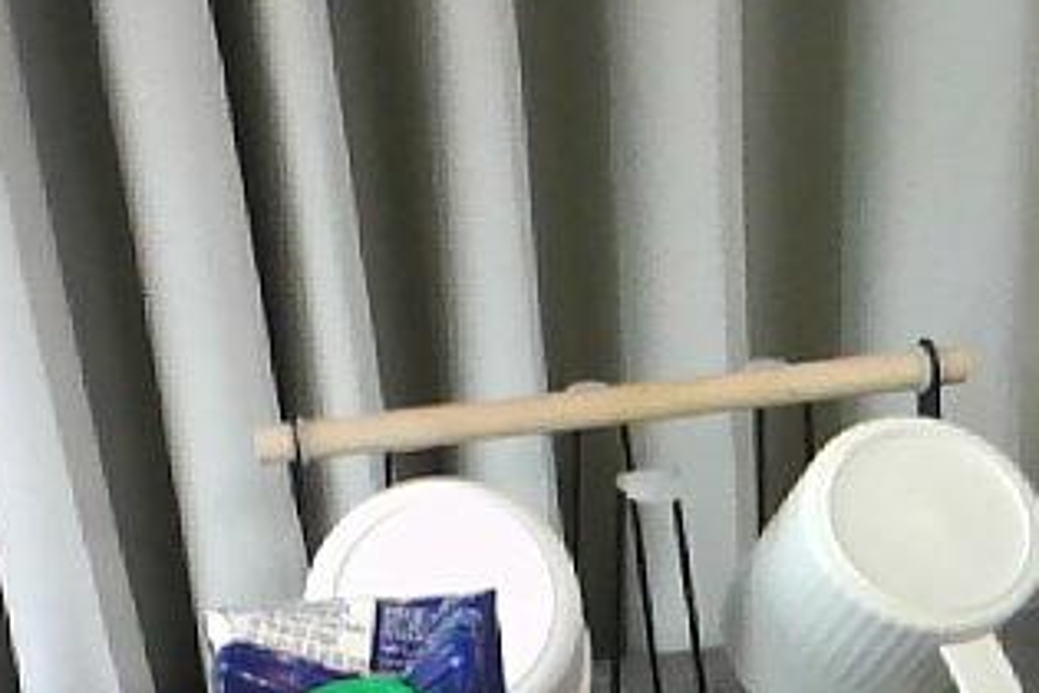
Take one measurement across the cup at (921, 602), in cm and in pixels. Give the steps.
Physical span ≈ 7.7 cm
Edge pixels: (775, 519), (1002, 648)
Apparent span = sqrt((1002 - 775)^2 + (648 - 519)^2) = 261 px
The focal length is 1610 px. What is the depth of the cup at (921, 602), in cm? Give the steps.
Depth = focal length * physical span / apparent span = 1610 * 7.7 / 261 = 47.5 cm
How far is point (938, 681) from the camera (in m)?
0.507
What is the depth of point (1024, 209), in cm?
67.2
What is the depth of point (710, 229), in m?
0.661
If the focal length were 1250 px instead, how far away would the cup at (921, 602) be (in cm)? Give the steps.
Depth = focal length * physical span / apparent span = 1250 * 7.7 / 261 = 36.9 cm
